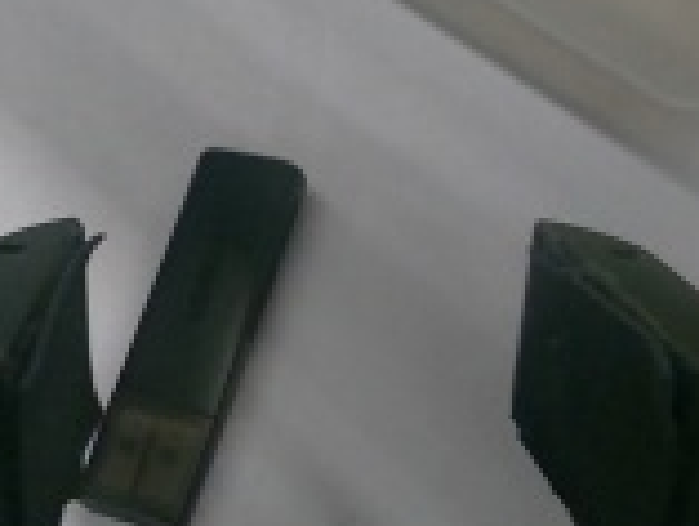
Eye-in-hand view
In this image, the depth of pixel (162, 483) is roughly 5.1 inches.
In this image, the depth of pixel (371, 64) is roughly 7.1 inches.
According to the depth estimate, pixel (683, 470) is 3.1 inches from the camera.
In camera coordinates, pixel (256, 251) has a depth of 5.8 inches.
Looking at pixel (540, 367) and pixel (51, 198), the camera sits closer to pixel (540, 367).
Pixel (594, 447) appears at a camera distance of 3.6 inches.
